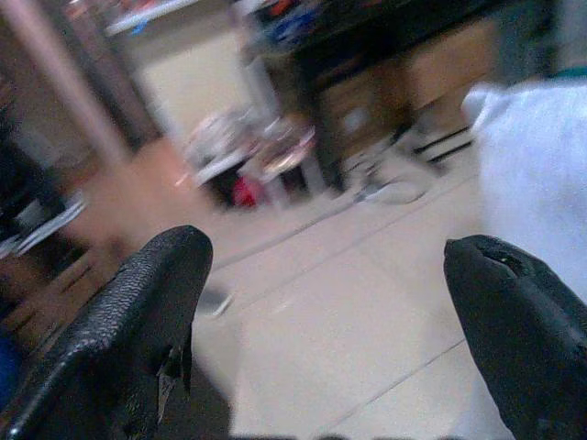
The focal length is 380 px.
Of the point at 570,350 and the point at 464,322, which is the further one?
the point at 464,322

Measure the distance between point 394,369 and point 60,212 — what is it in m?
1.027

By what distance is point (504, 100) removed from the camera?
0.980 feet

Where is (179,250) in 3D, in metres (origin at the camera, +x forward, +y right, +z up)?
(0.080, -0.025, -0.007)

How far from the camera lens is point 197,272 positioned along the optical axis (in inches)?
3.45

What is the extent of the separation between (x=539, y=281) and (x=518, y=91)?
0.935 feet

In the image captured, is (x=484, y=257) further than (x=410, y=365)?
No

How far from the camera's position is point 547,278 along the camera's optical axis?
0.071 metres

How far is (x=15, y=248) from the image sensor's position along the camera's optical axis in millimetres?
1022

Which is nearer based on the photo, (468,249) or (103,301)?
(103,301)

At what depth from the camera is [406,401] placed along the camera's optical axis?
90.8cm

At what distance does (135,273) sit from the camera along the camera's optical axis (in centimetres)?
6.8

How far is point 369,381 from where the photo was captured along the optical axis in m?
0.972

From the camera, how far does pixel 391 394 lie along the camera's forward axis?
0.931 meters

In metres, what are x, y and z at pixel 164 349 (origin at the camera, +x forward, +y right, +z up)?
(0.068, -0.024, -0.024)

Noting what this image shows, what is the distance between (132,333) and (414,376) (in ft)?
3.323

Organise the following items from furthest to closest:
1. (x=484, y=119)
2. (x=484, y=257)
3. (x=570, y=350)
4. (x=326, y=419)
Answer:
1. (x=326, y=419)
2. (x=484, y=119)
3. (x=484, y=257)
4. (x=570, y=350)

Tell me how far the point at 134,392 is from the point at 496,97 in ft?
1.086

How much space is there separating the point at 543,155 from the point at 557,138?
1.4 centimetres

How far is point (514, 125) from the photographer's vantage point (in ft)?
0.958

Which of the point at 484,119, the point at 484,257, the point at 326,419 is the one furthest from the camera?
the point at 326,419

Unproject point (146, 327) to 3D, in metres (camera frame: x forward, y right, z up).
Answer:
(0.066, -0.027, -0.019)
